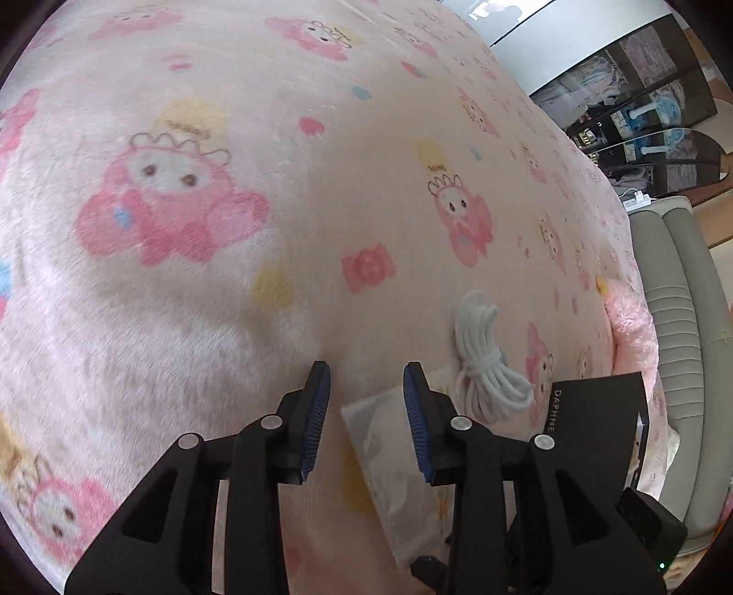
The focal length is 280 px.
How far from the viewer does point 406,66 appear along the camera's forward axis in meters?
0.233

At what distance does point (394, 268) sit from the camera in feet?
0.506

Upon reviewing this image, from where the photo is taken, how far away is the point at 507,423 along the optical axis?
7.12 inches

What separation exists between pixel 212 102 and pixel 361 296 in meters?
0.141

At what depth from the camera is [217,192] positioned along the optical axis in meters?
0.109

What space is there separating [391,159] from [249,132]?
97mm

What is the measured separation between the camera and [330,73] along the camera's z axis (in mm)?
168

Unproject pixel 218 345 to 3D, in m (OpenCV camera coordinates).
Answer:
(-0.057, 0.018, 0.098)

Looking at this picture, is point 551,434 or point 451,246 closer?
point 451,246

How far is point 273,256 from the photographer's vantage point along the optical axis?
118mm

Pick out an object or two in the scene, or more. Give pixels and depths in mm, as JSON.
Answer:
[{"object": "bag", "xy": [390, 462], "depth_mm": 125}]

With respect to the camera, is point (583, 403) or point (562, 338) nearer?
point (583, 403)

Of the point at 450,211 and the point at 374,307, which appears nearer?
the point at 374,307

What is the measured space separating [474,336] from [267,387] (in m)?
0.118

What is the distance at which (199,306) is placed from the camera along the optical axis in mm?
96

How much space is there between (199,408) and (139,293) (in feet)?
0.165

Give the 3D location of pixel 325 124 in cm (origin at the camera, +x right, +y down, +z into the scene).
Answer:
(-2.5, -11.0, 15.2)

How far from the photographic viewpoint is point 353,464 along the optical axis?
4.60 inches
